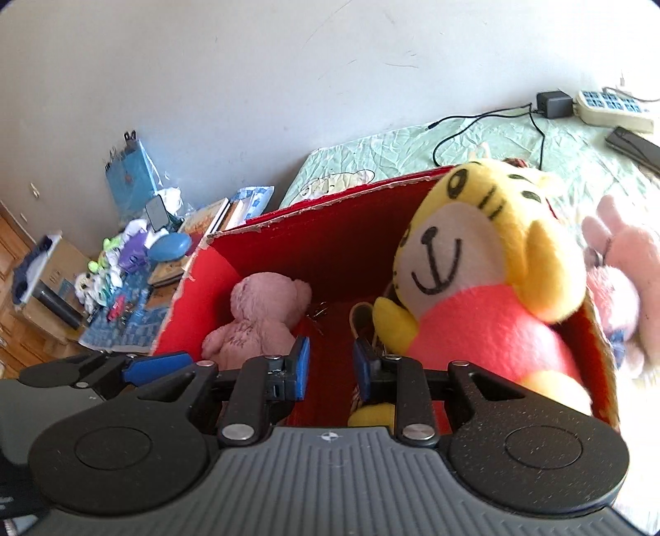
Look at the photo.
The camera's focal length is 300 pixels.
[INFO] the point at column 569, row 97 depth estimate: 14.1 in
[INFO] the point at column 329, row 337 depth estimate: 11.9 in
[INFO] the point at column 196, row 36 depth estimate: 18.2 in
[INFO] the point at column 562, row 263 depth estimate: 3.9 in
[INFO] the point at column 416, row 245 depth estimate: 6.8 in
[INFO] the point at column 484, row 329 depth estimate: 4.8 in
